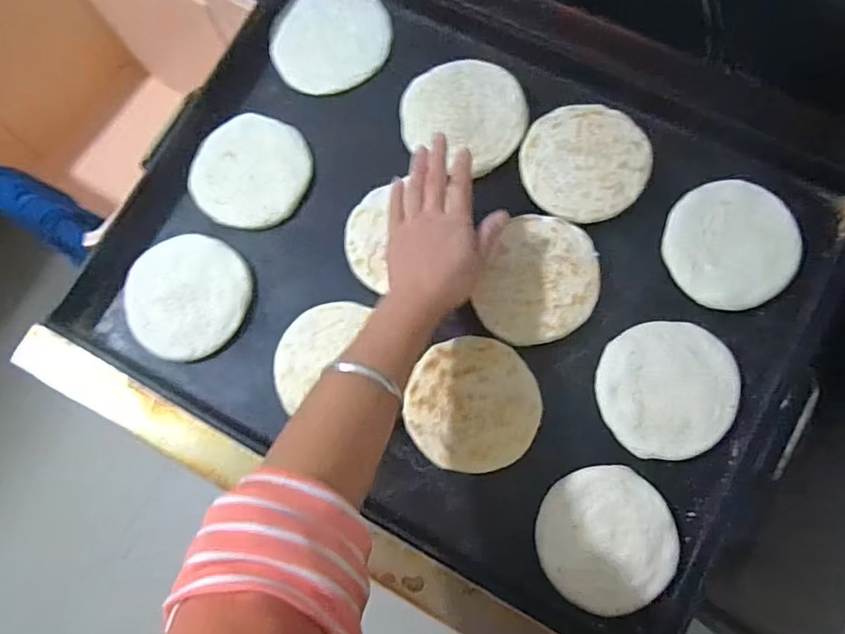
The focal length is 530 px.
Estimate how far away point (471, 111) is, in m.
0.54
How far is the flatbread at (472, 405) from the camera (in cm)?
50.1
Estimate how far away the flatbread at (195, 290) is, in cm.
54.3
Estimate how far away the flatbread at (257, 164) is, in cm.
56.3
